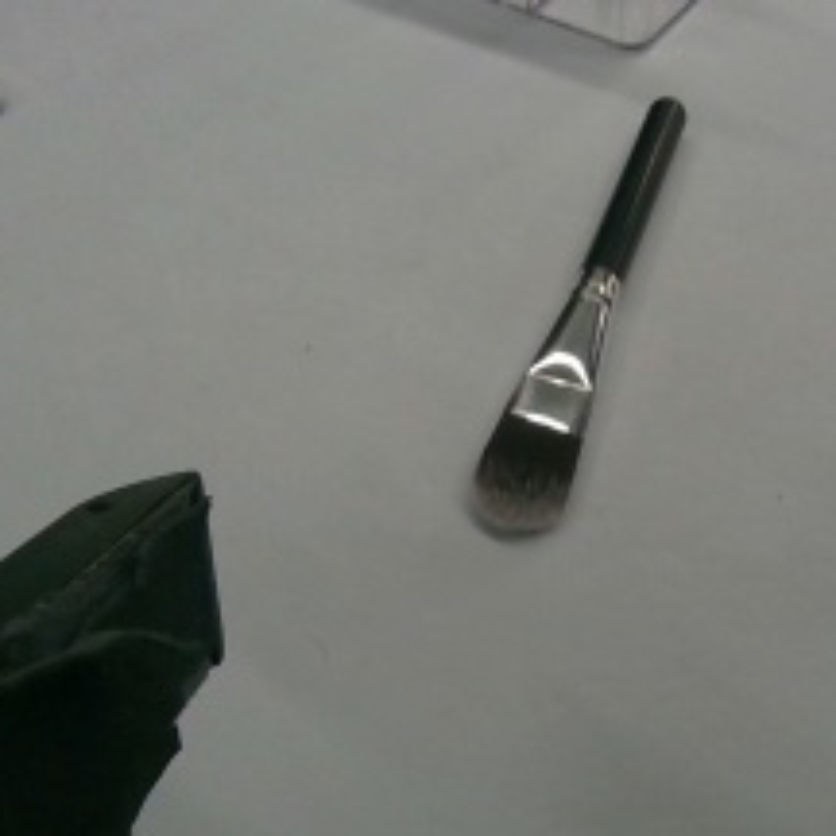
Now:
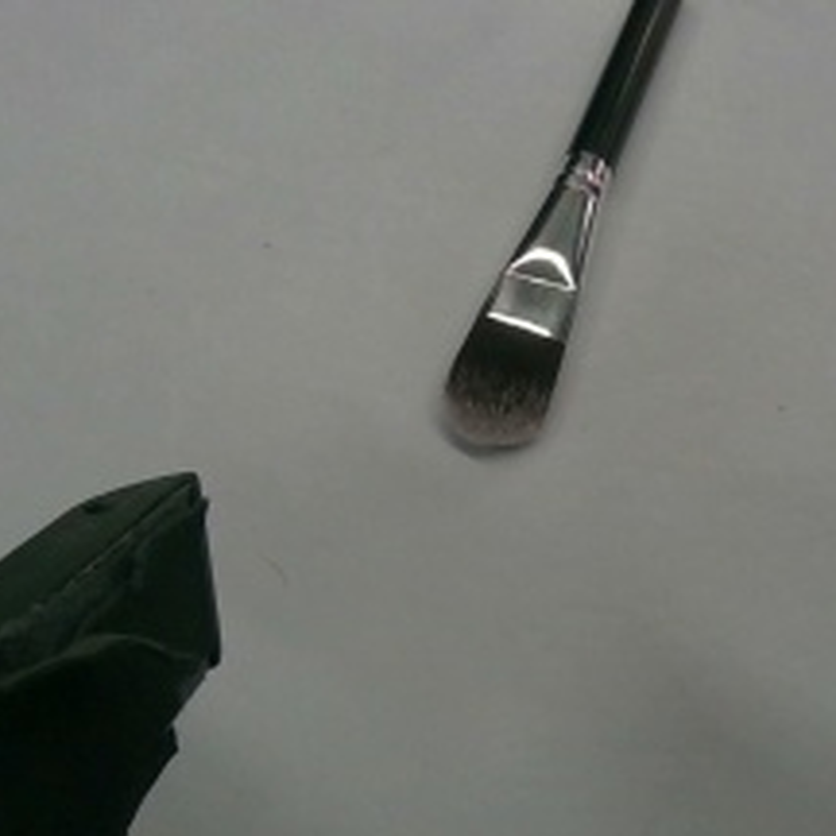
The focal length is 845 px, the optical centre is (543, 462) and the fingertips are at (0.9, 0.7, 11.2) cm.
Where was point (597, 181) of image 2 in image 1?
[609, 293]
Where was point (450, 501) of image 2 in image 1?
[478, 580]
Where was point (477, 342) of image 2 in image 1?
[503, 437]
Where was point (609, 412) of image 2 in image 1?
[623, 500]
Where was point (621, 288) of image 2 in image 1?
[631, 389]
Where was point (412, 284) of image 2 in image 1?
[442, 384]
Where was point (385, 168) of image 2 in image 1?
[416, 280]
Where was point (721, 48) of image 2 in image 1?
[718, 177]
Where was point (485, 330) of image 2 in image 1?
[510, 426]
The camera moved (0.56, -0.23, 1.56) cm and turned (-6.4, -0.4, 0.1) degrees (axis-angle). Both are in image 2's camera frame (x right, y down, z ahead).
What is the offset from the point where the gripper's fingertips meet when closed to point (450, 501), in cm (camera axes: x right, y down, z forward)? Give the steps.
Same point in image 1: (478, 580)
Lens distortion: small
With the camera's turn undone = (478, 580) rotated by (6.4, 0.4, -0.1) degrees = (485, 485)
Shift in x = 485 - 450 = 35 px
Pixels from centre = 485 - 543 = -58 px
Depth = (focal length · move right - pixels from centre · move ahead) / shift = (845 · 0.56 - (-58) · 1.56) / 35 = (473.2 - (-90.48)) / 35 = 563.68 / 35 = 16.1 cm
Right of the camera = (x - centre x) · depth / focal length = (450 - 543) · 16.1 / 845 = -1.8 cm
Down from the camera = (y - centre y) · depth / focal length = (501 - 462) · 16.1 / 845 = 0.7 cm
Offset = (right, down, depth) - fingertips = (-1.8, 0.7, 16.1) - (0.9, 0.7, 11.2) = (-2.7, 0.0, 4.9) cm
Between the fingers? no
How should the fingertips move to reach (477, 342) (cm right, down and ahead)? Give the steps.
Same point in image 1: (503, 437)
Lens distortion: small
With the camera's turn undone = (503, 437) rotated by (6.4, 0.4, -0.1) degrees = (508, 342)
Shift in x = 508 - 477 = 31 px
Pixels from centre = 508 - 543 = -35 px
Depth = (focal length · move right - pixels from centre · move ahead) / shift = (845 · 0.56 - (-35) · 1.56) / 31 = (473.2 - (-54.6)) / 31 = 527.8 / 31 = 17.0 cm
Right of the camera = (x - centre x) · depth / focal length = (477 - 543) · 17.0 / 845 = -1.3 cm
Down from the camera = (y - centre y) · depth / focal length = (342 - 462) · 17.0 / 845 = -2.4 cm
Offset = (right, down, depth) - fingertips = (-1.3, -2.4, 17.0) - (0.9, 0.7, 11.2) = (-2.2, -3.1, 5.8) cm
Between the fingers? no
